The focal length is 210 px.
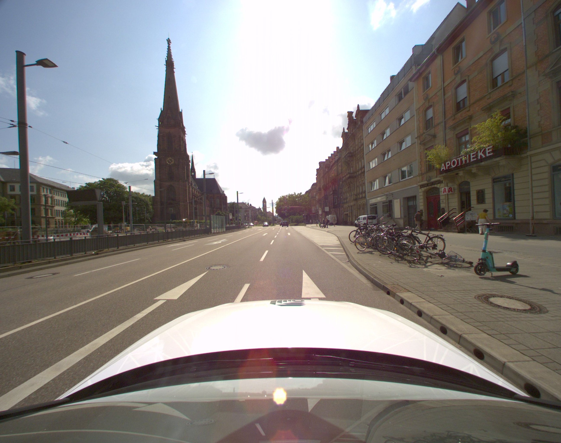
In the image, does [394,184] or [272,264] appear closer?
[272,264]

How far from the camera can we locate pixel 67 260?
10077 mm

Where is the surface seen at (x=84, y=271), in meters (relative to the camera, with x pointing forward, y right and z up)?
(7.60, -7.26, -1.84)

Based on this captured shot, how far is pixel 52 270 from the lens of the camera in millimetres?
8451

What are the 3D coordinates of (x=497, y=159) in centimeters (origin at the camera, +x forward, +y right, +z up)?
(1237, 1258, 352)

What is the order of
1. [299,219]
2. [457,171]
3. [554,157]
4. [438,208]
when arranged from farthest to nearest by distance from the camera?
[299,219] > [438,208] > [457,171] > [554,157]

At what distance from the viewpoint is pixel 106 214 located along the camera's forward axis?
68.3 metres

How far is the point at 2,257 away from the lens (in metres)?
7.85

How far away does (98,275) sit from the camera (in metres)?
6.87

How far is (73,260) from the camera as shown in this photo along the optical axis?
1017 cm

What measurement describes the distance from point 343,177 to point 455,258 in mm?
39086

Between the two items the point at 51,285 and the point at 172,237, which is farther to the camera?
the point at 172,237

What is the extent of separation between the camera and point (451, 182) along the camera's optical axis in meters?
17.0

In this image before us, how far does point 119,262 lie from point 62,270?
70.1 inches

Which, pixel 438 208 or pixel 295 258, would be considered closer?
pixel 295 258

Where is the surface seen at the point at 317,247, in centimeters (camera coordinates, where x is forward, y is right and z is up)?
(1193, 188, -152)

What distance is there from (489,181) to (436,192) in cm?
522

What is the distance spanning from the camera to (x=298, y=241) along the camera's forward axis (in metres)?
15.7

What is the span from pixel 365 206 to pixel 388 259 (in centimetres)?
3107

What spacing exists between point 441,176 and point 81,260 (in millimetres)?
24106

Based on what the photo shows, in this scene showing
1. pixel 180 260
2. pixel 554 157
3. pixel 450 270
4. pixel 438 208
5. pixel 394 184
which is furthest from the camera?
pixel 394 184

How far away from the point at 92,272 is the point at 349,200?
4143cm

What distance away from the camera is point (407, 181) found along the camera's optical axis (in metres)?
23.3
